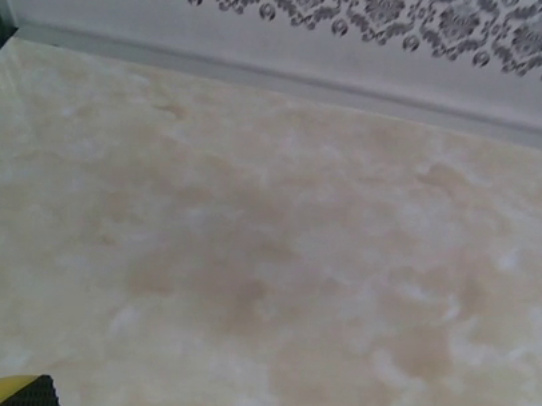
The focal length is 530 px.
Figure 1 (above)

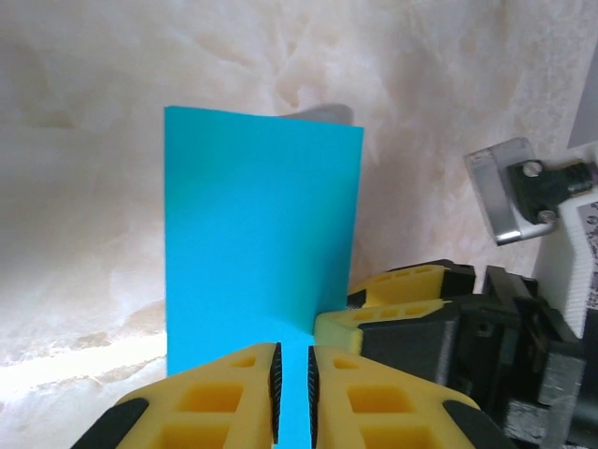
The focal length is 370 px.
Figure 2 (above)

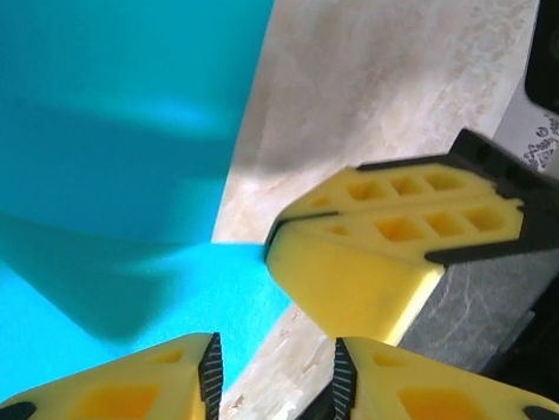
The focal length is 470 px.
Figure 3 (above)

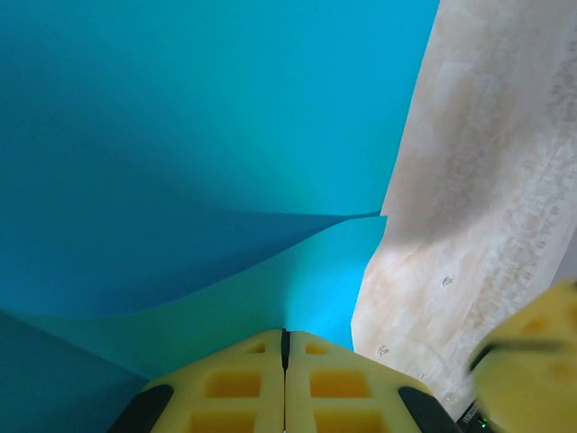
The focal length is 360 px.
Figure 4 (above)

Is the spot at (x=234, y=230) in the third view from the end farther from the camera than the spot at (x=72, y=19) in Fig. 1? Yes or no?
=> no
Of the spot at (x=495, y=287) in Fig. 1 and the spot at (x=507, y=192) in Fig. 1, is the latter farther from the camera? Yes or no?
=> yes
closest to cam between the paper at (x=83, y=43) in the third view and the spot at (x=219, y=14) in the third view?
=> paper at (x=83, y=43) in the third view
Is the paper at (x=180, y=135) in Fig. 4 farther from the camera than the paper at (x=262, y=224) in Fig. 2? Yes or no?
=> no
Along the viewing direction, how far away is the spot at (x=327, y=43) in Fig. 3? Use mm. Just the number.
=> 155
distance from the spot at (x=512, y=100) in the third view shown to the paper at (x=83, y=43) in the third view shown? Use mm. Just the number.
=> 619
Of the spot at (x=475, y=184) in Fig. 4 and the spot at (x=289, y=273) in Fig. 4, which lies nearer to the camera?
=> spot at (x=289, y=273) in Fig. 4
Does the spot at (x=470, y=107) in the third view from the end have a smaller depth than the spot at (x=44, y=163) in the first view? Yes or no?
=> yes
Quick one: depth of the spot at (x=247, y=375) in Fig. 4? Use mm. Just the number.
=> 72
